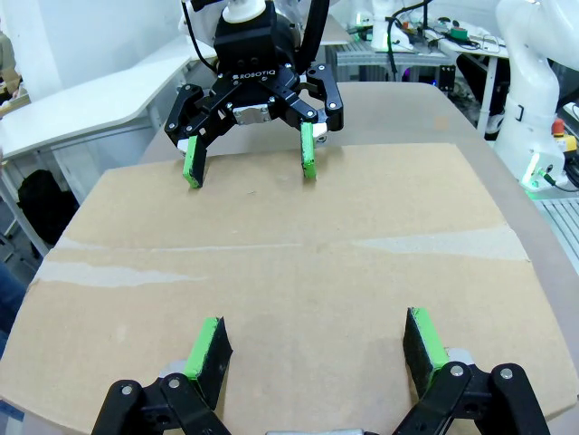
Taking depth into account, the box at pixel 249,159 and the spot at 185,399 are 22.9 cm apart.
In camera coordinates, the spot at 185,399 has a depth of 8.5 cm.
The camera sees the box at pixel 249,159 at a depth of 28.7 cm.
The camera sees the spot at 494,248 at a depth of 17.4 cm.
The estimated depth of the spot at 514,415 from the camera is 6.3 cm.
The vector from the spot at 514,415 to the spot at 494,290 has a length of 10.2 cm.
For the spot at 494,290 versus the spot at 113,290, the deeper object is the spot at 113,290.
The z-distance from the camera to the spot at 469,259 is 17.1 cm.
